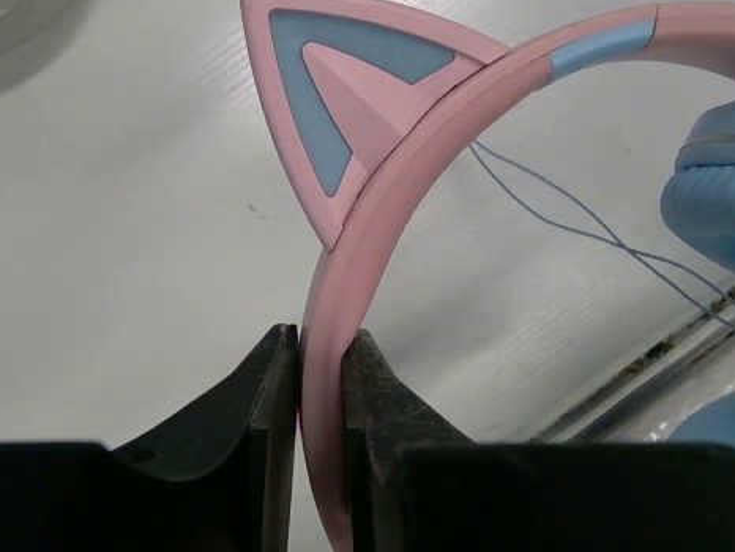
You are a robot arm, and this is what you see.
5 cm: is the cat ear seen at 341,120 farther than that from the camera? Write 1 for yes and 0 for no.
1
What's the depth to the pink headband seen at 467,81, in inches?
4.7 in
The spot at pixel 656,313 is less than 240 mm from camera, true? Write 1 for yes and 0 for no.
0
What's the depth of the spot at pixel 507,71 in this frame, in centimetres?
11.9 cm
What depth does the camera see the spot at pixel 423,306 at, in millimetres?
348 mm
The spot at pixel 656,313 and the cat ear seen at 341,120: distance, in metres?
0.299 m
